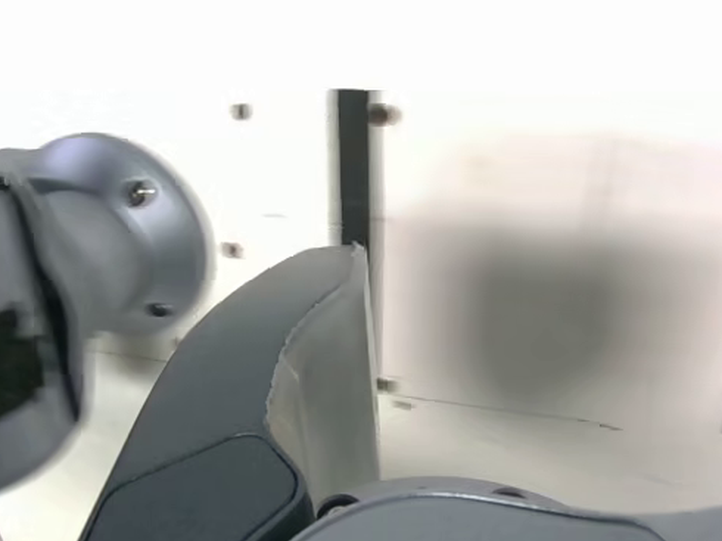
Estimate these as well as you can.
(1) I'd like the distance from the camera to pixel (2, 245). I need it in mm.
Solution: 196 millimeters
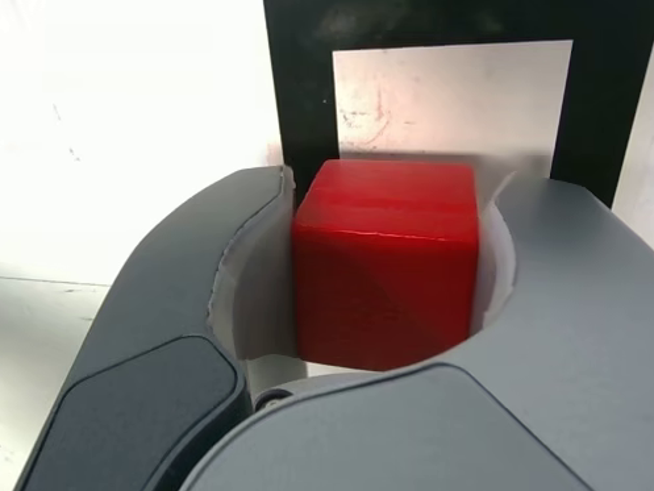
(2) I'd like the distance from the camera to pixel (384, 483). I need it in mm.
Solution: 53 millimeters
